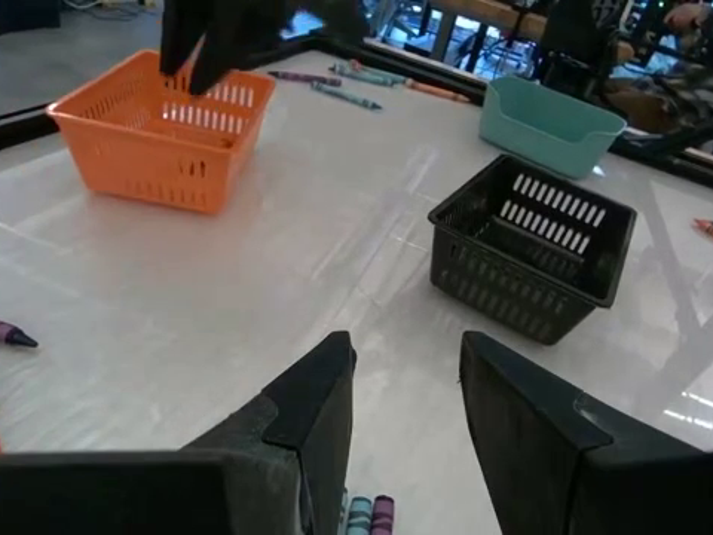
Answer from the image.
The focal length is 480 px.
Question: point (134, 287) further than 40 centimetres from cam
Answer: no

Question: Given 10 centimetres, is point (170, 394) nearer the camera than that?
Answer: no

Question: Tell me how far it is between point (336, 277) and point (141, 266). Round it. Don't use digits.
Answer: twelve centimetres

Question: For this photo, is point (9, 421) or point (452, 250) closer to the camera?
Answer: point (9, 421)

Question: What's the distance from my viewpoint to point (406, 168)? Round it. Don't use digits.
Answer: forty-seven centimetres

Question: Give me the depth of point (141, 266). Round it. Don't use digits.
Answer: twenty-eight centimetres

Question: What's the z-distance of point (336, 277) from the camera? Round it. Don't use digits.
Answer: thirty-one centimetres

